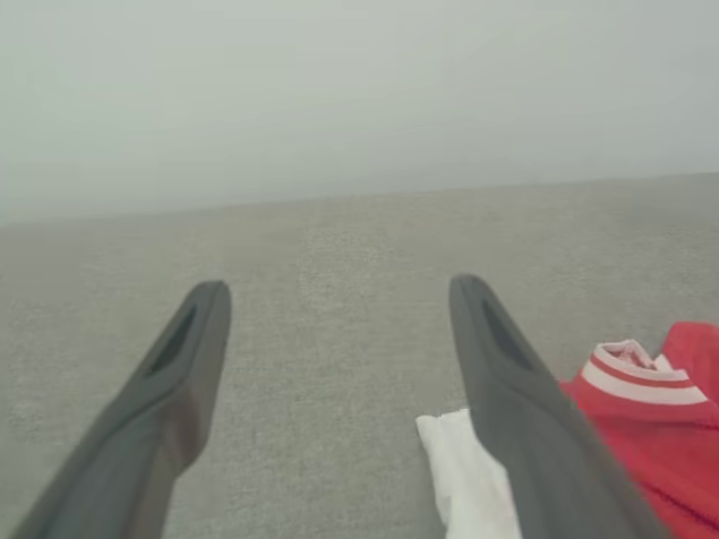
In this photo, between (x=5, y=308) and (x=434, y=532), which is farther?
(x=5, y=308)

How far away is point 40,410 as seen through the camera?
276 mm

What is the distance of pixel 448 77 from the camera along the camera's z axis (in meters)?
0.60

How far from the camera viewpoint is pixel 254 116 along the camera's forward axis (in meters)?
0.58

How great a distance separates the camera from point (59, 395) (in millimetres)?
283

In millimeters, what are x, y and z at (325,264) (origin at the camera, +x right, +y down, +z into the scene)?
(-24, -4, 378)

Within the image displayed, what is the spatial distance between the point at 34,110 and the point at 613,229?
21.33 inches

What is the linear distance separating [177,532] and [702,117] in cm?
76.0

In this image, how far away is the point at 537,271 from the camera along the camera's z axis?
0.38 metres

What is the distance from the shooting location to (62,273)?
370 millimetres

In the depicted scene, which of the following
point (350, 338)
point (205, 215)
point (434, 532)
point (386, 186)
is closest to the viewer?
point (434, 532)

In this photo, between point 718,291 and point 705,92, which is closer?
point 718,291

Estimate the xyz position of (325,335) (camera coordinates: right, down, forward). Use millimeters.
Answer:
(-20, 38, 320)

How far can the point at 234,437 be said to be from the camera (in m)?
0.27

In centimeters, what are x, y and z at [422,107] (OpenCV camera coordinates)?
(7.0, -18.2, 61.2)

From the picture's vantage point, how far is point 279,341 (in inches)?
12.44

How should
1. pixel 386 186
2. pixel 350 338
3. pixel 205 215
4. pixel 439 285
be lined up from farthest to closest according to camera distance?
1. pixel 386 186
2. pixel 205 215
3. pixel 439 285
4. pixel 350 338

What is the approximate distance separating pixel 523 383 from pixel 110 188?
60.6 centimetres

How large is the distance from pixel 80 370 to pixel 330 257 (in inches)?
6.61

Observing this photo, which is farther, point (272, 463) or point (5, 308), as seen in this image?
point (5, 308)

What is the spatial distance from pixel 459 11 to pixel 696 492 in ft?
1.61

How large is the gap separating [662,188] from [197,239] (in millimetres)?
404

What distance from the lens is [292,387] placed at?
28.9 centimetres
